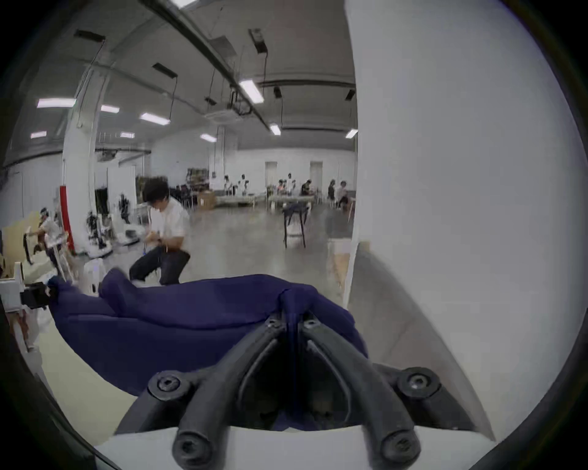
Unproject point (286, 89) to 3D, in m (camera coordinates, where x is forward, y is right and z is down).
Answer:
(5.158, -0.278, -5.616)

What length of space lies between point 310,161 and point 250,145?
2.636 m

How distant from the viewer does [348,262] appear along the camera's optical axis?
8.032 feet

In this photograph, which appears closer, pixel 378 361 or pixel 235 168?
pixel 378 361

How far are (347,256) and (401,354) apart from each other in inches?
95.08

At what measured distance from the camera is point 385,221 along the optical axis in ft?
2.264

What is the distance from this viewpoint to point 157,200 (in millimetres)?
1066

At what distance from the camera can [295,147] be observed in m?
6.722

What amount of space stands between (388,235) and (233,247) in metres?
2.940

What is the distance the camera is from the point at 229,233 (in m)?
3.979

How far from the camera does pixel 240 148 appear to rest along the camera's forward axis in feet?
21.976

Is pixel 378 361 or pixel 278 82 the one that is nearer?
pixel 378 361

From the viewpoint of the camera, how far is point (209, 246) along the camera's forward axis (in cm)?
313.9

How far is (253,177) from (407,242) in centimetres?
730.5

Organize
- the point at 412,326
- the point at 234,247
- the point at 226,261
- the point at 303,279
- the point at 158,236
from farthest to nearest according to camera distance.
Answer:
the point at 234,247, the point at 226,261, the point at 303,279, the point at 158,236, the point at 412,326

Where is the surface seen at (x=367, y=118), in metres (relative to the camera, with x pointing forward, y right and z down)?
(0.836, 0.440, -0.702)

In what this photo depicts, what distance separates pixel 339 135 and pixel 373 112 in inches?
277.63

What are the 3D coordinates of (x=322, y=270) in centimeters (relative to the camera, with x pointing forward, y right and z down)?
(235.0, 38.5, 47.3)

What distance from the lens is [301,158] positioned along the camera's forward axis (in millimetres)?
6838

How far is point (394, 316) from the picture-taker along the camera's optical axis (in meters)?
0.394

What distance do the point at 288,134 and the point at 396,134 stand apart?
721.2 cm

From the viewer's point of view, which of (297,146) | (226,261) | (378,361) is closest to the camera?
(378,361)

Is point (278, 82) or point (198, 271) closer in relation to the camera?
point (198, 271)
